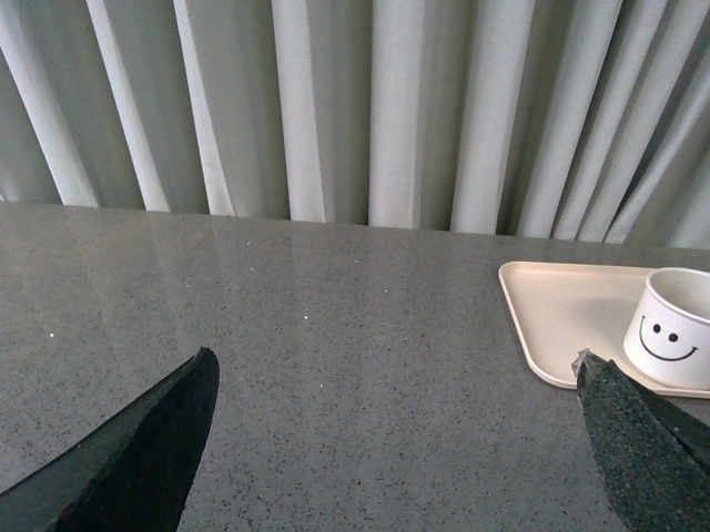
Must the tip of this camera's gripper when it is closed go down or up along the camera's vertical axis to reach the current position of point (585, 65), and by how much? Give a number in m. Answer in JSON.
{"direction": "up", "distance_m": 0.270}

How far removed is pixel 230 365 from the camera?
1.433ft

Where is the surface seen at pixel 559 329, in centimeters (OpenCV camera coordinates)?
(23.0, 6.4, 49.3)

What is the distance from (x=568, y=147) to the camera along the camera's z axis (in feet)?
1.943

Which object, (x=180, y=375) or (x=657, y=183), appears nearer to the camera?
(x=180, y=375)

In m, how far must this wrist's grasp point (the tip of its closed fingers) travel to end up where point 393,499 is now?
0.265

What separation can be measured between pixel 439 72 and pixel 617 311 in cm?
37.9

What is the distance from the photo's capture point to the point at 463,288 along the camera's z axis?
0.562 m

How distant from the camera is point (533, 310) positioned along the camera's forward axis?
0.523 meters

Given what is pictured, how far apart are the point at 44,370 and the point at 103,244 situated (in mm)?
272

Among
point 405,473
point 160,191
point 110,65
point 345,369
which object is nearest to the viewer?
point 405,473

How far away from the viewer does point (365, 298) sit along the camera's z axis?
0.538 m

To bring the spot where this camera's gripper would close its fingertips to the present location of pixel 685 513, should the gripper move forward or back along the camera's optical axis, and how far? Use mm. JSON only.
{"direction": "back", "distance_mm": 31}

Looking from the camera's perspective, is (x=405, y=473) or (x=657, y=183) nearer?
(x=405, y=473)

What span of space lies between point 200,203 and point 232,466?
532 mm

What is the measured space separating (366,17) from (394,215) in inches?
11.00

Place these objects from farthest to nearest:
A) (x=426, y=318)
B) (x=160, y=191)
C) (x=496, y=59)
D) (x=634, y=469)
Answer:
(x=160, y=191), (x=496, y=59), (x=426, y=318), (x=634, y=469)

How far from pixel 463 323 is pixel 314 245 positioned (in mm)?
258

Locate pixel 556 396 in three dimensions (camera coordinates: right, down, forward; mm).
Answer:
(188, 115, 410)

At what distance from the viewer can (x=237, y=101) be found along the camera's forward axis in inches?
24.95

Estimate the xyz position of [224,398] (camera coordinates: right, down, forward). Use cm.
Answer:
(-11.7, 11.4, 40.0)

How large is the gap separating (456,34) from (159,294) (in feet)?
1.650

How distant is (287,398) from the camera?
40.2cm

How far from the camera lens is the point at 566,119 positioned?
1.875ft

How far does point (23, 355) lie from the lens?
44.7cm

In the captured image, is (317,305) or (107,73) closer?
(317,305)

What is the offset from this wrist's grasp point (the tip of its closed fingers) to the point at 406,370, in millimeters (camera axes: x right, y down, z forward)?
(43, 75, 333)
